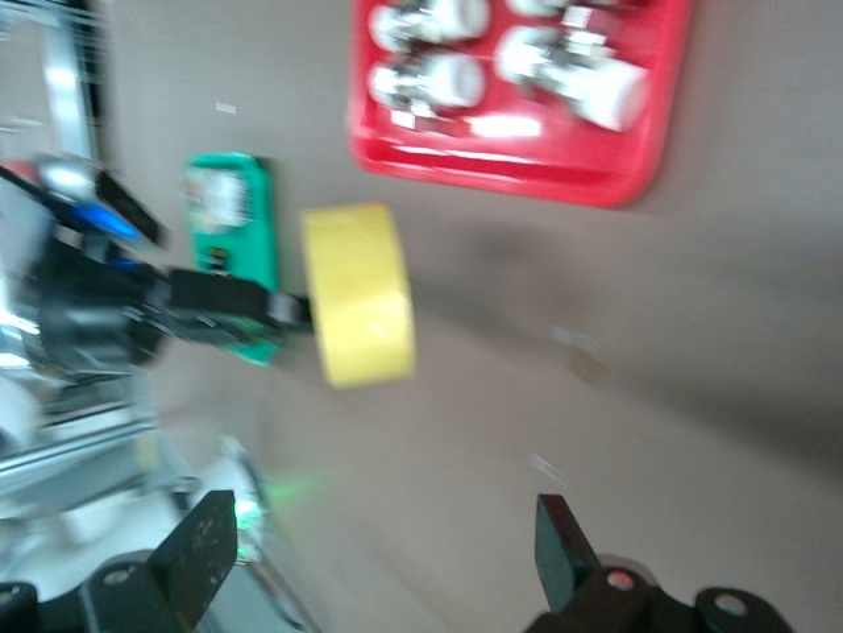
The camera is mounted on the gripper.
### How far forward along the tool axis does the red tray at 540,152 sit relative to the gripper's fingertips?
It's 10.8 inches.

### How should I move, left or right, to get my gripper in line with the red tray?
Right for the red tray.

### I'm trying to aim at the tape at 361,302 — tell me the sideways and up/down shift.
Shift it 1.0 inches to the left and 2.1 inches up.

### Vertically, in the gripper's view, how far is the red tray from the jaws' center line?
6.5 inches up in the wrist view.

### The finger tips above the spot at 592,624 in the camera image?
Yes.

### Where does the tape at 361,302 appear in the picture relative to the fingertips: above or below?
The tape at 361,302 appears above the fingertips in the picture.

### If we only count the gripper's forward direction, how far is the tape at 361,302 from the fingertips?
5.8 inches along the approach axis.

